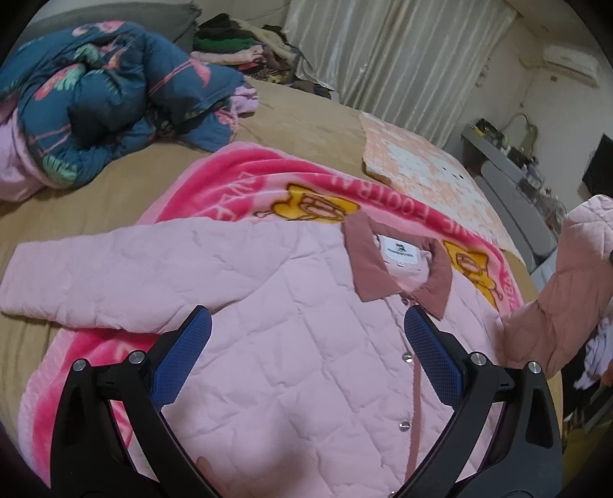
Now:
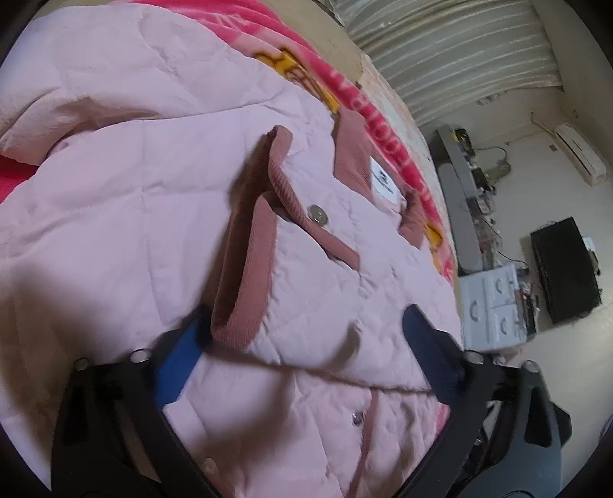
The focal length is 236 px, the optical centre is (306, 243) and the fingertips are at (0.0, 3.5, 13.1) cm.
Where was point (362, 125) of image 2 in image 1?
[365, 218]
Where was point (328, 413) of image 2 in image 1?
[373, 422]
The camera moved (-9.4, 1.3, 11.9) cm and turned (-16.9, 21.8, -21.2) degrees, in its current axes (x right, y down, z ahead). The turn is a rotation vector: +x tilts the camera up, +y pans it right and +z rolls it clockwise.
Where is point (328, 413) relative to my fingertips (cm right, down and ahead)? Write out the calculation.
Match in image 1: (373, 422)
Lens distortion: noticeable, but triangulation still works here
Without the rotation = (373, 422) rotated by (16.9, -21.8, 21.2) degrees = (232, 327)
Shift in x = 232 − 328 = -96 px
Pixels from centre = 232 − 306 = -74 px
Depth = (focal length × move right − pixels from centre × move ahead) ÷ shift = (236 × (-9.4) − (-74) × 11.9) ÷ (-96) = (-2218.4 − (-880.6)) ÷ (-96) = -1337.8 ÷ (-96) = 13.9 cm
Right of the camera ≈ 1.7 cm
Down from the camera ≈ 12.4 cm
From the fingertips = (right, down, depth) − fingertips = (1.7, 12.4, 13.9) − (0.0, 3.5, 13.1) = (1.7, 8.9, 0.8) cm
Between the fingers? no
